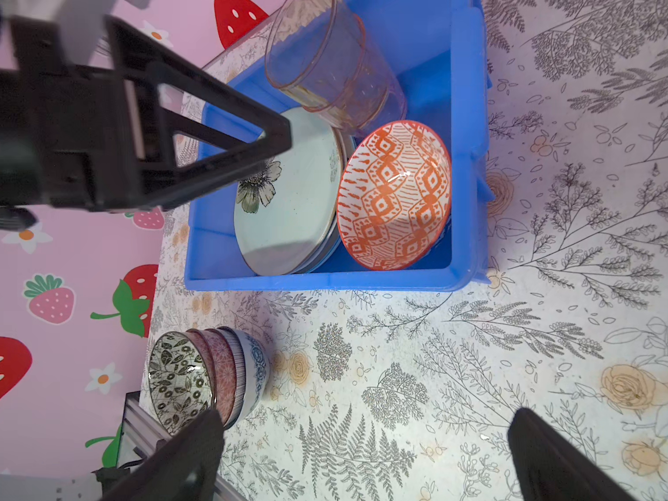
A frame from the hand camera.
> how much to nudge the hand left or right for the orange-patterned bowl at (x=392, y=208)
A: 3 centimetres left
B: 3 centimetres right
B
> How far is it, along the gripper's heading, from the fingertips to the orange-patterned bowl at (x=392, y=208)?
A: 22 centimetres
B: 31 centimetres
A
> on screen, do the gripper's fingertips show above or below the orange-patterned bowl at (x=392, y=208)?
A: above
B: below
B
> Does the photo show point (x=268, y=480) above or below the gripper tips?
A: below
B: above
A
